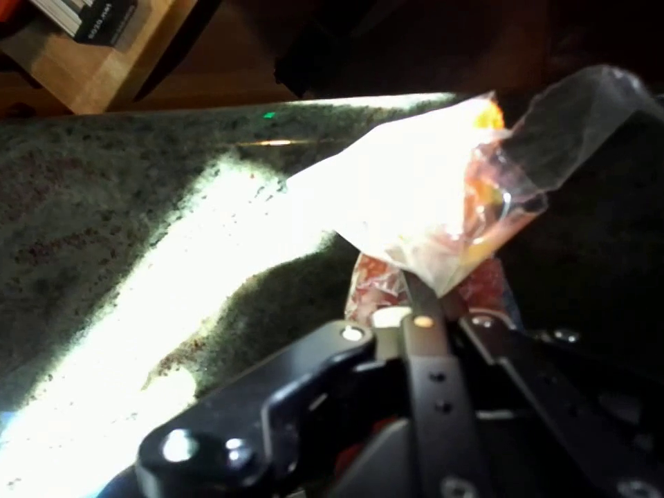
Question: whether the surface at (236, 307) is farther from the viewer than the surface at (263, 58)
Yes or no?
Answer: no

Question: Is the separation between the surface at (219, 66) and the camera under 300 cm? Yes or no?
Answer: yes

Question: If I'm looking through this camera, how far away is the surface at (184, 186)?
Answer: 24.8 cm

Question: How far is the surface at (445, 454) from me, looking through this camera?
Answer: 7.6 cm

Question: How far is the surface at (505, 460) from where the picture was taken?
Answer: 8.6 cm

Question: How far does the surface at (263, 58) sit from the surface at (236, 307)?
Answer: 98.2 cm

